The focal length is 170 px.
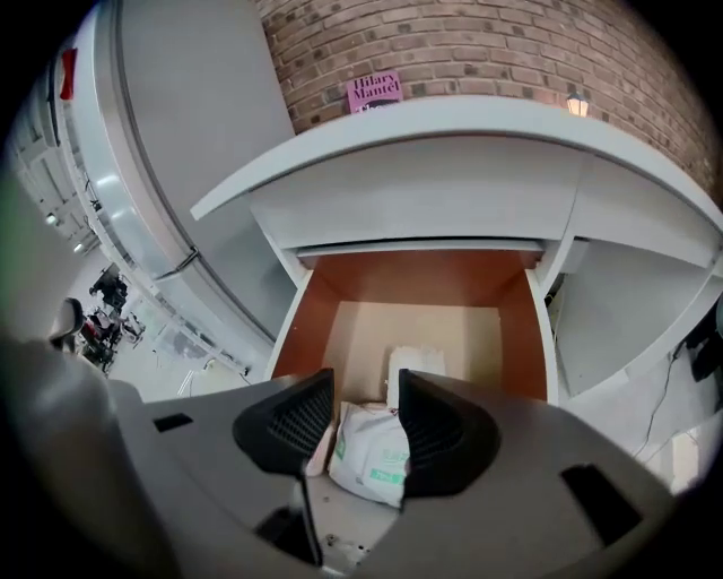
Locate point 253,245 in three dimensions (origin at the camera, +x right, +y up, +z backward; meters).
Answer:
(-0.265, 0.102, -0.362)

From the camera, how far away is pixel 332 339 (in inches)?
11.27

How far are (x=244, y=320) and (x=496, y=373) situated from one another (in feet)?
1.56

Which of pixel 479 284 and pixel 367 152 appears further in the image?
pixel 479 284

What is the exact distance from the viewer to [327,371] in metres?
0.09

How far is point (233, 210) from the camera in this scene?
0.987 ft

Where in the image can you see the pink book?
[375, 91]

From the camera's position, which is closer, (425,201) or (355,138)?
(355,138)

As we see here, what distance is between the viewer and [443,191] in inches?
4.14

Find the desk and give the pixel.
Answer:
(475, 118)

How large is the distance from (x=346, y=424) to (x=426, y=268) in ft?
0.72

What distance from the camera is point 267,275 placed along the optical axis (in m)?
0.41

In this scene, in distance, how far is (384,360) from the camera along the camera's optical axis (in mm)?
246

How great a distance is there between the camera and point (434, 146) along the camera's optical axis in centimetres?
8.5

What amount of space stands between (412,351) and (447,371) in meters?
0.06

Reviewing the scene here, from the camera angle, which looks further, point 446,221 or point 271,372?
point 271,372

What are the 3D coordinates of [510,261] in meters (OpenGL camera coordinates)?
(0.155, 0.028, -0.148)

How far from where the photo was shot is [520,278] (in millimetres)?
161

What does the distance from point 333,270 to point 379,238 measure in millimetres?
100
